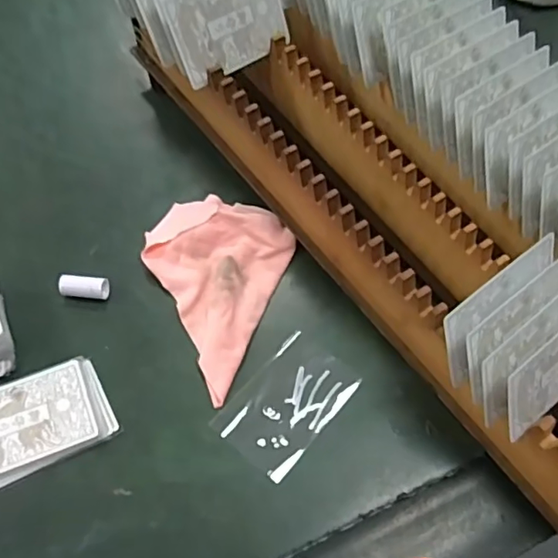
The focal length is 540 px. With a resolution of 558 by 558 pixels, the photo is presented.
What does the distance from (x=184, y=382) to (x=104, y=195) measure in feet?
0.541

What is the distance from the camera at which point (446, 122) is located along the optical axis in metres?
0.352

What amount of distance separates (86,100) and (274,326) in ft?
0.844

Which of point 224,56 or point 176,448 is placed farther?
point 224,56

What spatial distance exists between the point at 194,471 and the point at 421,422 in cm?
14.5

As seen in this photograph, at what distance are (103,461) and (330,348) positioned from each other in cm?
16.0

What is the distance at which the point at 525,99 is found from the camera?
13.58 inches

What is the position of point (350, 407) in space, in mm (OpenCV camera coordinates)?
(46, 84, 335)

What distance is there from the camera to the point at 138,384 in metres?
0.343

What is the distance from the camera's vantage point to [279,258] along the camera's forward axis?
0.392 meters

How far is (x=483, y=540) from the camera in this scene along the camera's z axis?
0.985 feet

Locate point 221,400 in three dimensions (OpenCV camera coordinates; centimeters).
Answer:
(-3.5, 7.9, 33.4)

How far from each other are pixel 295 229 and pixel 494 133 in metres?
0.142

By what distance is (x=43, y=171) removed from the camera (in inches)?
17.22

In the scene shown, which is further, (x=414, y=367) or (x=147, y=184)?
(x=147, y=184)

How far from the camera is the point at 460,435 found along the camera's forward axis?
325 mm

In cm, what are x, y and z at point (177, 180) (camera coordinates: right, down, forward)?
(-7.5, -6.8, 42.6)

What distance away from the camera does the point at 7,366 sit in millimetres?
347

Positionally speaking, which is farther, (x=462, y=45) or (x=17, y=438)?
(x=462, y=45)

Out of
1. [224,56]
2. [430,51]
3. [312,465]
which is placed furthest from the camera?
[224,56]

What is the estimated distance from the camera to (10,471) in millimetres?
311

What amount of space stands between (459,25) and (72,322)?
1.050 feet

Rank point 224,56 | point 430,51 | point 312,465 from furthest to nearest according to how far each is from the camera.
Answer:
point 224,56, point 430,51, point 312,465
